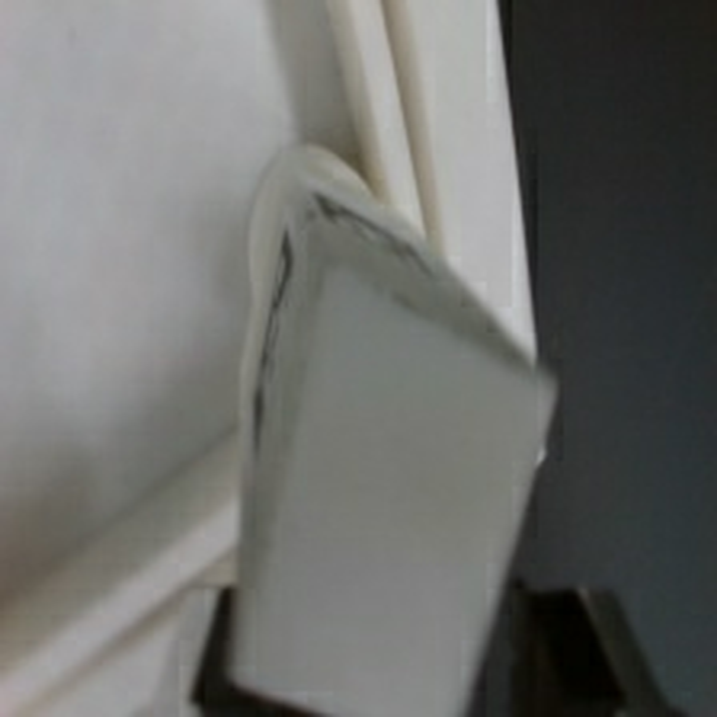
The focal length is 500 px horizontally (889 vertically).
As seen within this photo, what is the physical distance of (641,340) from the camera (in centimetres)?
17.5

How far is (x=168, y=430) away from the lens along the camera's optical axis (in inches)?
5.59

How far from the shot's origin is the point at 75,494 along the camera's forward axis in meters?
0.140

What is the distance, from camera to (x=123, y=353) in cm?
13.6

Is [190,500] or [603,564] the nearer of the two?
[190,500]

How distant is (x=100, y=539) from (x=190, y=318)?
0.043 metres

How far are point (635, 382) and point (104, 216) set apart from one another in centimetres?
17.0

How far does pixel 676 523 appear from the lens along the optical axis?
195 mm

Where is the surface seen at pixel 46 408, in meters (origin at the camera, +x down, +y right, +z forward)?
(0.008, -0.084, 0.134)

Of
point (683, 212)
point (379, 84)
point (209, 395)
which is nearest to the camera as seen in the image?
point (379, 84)

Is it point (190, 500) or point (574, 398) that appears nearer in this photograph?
point (190, 500)

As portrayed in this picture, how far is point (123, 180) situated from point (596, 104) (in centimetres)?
13.6

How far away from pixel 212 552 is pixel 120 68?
0.070 metres

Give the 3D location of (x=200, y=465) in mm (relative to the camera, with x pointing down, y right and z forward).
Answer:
(18, -45, 140)

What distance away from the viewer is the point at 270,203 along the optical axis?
0.134 metres

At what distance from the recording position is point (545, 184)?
157 millimetres

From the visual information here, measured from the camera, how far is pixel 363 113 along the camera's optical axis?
12.6cm
